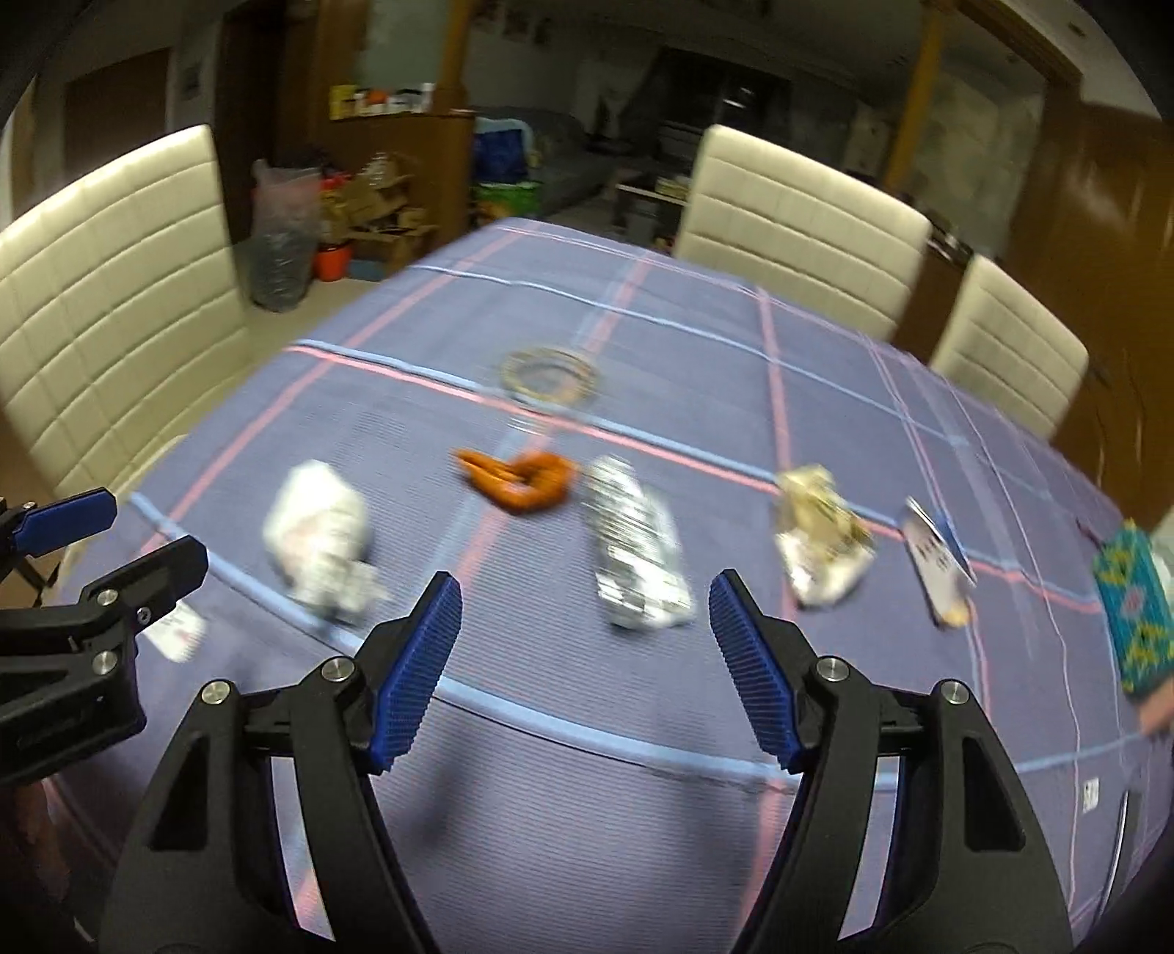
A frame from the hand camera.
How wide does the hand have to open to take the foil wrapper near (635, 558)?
38 mm
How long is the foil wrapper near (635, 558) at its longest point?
82 mm
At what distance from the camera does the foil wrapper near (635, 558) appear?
180 mm
